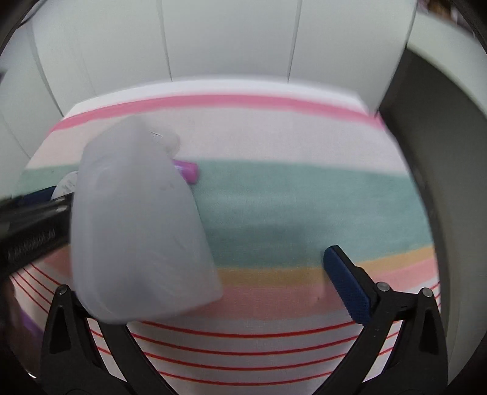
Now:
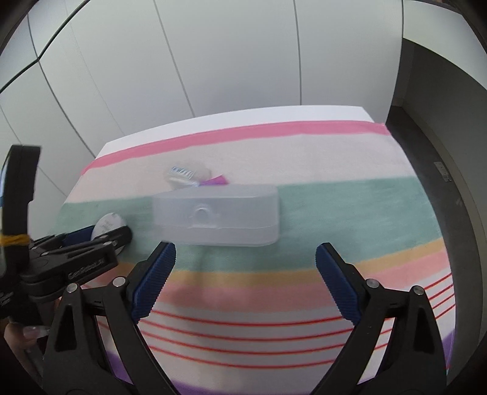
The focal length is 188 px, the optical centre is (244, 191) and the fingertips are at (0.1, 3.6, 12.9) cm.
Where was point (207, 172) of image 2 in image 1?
[175, 139]
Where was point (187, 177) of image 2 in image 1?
[153, 143]
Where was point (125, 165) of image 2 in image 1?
[89, 127]
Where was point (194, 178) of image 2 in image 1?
[161, 144]
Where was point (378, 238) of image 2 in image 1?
[374, 237]
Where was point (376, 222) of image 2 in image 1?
[371, 220]
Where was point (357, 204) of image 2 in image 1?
[350, 196]
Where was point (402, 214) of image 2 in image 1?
[397, 214]
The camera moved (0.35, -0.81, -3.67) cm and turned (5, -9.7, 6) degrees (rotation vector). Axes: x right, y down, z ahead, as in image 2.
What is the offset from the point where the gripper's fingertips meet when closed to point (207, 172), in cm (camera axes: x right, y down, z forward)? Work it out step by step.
Same point in image 1: (175, 139)
Lens distortion: small
Corrected for the turn = (175, 139) rotated by (-5, 9.7, -6) degrees = (206, 164)
Parallax in y = 164 - 172 = -8 px, too small to triangulate
Depth ~ 21.0 cm
Right of the camera = (x - centre x) * depth / focal length = (207 - 244) * 21.0 / 188 = -4.1 cm
Down from the camera = (y - centre y) * depth / focal length = (172 - 191) * 21.0 / 188 = -2.1 cm
From the fingertips = (right, down, depth) - fingertips = (-4.1, -2.1, 21.0) - (0.1, 3.6, 12.9) = (-4.2, -5.7, 8.1) cm
Between the fingers? no
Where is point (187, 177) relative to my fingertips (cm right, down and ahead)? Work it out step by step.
Same point in image 1: (153, 143)
Lens distortion: too large to triangulate
Depth ~ 21.2 cm
Right of the camera ~ -6.7 cm
Down from the camera ~ -1.7 cm
From the fingertips = (right, down, depth) - fingertips = (-6.7, -1.7, 21.2) - (0.1, 3.6, 12.9) = (-6.8, -5.3, 8.3) cm
Between the fingers? no
